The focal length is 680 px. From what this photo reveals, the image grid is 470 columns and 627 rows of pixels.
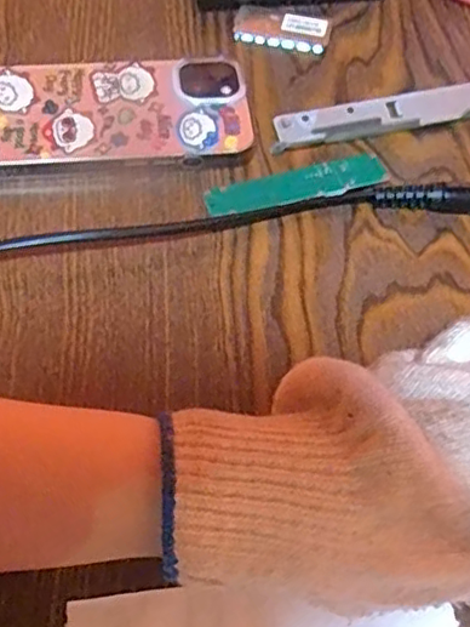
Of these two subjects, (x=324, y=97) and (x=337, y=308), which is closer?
(x=337, y=308)

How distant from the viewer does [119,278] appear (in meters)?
0.307

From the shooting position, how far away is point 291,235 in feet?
1.075

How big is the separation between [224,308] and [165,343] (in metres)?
0.031

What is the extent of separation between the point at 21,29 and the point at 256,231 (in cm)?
18.4

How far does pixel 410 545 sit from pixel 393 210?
0.661ft

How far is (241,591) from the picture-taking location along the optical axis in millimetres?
225

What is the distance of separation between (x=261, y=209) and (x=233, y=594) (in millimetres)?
181

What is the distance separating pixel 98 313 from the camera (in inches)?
11.65

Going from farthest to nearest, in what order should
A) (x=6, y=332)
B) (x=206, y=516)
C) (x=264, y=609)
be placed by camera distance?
1. (x=6, y=332)
2. (x=264, y=609)
3. (x=206, y=516)

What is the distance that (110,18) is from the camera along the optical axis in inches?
16.11

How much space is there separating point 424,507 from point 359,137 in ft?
0.773

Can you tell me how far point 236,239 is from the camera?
0.325 m

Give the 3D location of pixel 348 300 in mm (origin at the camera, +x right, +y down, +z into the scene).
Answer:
(49, -5, 307)

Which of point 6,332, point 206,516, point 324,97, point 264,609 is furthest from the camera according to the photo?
point 324,97

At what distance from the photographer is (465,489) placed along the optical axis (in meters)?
0.173

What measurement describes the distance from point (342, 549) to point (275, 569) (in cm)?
1.8

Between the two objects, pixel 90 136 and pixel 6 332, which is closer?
pixel 6 332

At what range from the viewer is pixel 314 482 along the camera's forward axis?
171 millimetres

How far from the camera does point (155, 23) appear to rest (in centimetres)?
40.6

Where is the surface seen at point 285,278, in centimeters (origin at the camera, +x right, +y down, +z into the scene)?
(2.2, -1.4, 31.2)

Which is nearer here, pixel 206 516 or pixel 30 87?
pixel 206 516

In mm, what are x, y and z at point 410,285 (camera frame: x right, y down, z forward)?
(78, -11, 314)
